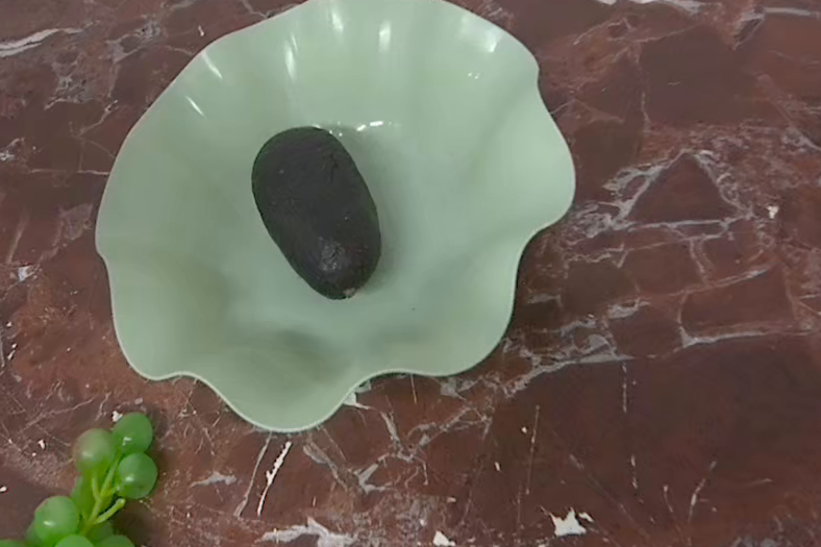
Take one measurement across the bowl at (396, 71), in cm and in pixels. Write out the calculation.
True span ≈ 21.2 cm
Edge pixels: (110, 287), (553, 123)
Apparent span = √((553 - 110)² + (287 - 123)²) = 472 px
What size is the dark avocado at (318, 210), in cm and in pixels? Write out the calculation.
True span ≈ 8.5 cm
Edge pixels: (279, 133), (357, 288)
Apparent span = √((357 - 279)² + (288 - 133)²) = 174 px
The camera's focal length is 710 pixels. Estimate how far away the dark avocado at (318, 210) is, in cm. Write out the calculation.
Distance = focal length · true span / apparent span = 710 · 8.5 / 174 = 34.7 cm
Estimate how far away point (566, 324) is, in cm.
32.3
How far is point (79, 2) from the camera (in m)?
0.59
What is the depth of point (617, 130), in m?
0.37
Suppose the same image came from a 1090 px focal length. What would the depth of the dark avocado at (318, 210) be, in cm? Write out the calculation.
Distance = focal length · true span / apparent span = 1090 · 8.5 / 174 = 53.2 cm
